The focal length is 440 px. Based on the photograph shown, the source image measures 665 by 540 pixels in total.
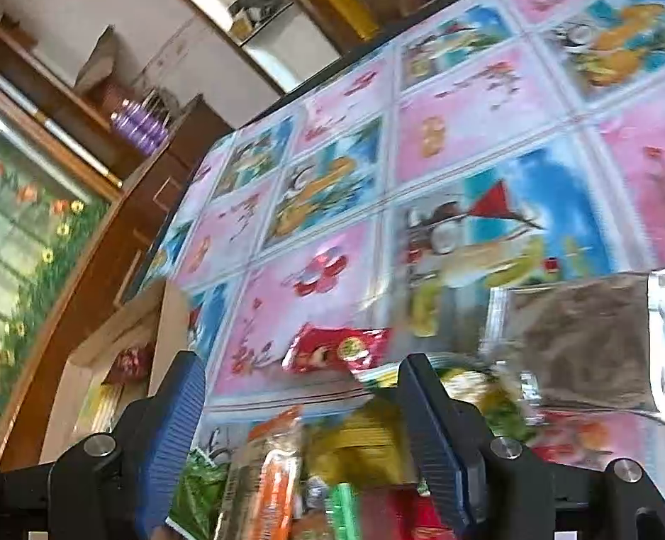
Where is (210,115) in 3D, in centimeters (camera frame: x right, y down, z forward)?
(-51.2, -65.6, 172.0)

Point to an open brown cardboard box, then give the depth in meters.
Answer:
(123, 368), 0.358 meters

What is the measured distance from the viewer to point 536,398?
0.146 m

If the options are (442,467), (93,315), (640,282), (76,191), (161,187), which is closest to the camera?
(442,467)

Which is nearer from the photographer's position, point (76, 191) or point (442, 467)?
point (442, 467)

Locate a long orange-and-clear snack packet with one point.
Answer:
(258, 524)

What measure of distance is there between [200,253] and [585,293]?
42.7cm

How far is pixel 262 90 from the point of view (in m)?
1.652

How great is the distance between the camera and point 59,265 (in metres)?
1.178

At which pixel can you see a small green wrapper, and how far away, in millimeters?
(347,528), 161 millimeters

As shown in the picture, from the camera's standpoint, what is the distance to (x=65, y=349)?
3.433ft

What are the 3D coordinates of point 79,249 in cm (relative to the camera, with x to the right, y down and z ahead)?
(-81.7, -5.8, 123.9)

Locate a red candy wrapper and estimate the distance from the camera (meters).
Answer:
(337, 350), 0.233 meters

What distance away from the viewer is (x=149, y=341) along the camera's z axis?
0.429 metres

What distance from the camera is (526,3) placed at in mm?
346

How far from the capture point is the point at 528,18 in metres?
0.330

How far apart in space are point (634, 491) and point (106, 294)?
139.7 centimetres

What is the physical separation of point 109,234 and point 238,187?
38.57 inches

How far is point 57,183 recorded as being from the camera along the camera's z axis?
1.273m

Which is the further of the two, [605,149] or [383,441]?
[605,149]

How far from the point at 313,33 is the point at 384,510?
1.562m
